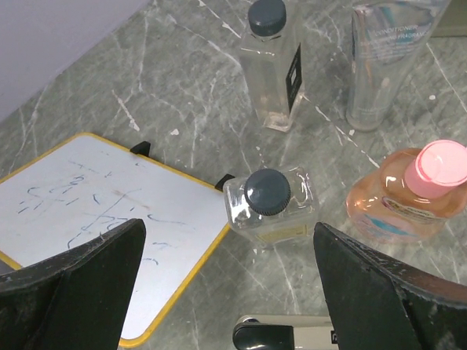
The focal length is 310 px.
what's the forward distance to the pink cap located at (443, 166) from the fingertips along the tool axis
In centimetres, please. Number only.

5.1

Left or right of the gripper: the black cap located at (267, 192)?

right

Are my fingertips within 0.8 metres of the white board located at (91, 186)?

Yes

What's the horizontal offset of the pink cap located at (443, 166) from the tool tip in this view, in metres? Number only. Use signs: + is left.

-0.129

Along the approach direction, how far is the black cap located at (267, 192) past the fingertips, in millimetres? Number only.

66

